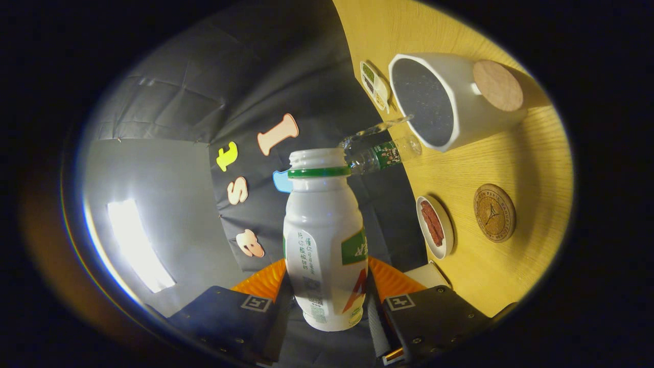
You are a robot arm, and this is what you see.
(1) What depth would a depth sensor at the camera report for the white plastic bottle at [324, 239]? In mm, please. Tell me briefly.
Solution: Somewhere near 82 mm.
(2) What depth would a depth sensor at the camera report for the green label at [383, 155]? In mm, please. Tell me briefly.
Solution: Somewhere near 372 mm.
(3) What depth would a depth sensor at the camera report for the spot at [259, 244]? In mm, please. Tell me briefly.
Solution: Somewhere near 965 mm.
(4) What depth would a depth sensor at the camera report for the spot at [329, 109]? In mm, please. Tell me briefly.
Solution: Somewhere near 749 mm.
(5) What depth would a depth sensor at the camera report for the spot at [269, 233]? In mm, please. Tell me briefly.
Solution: Somewhere near 931 mm.
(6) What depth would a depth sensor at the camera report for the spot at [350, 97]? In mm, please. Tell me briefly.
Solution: Somewhere near 707 mm.
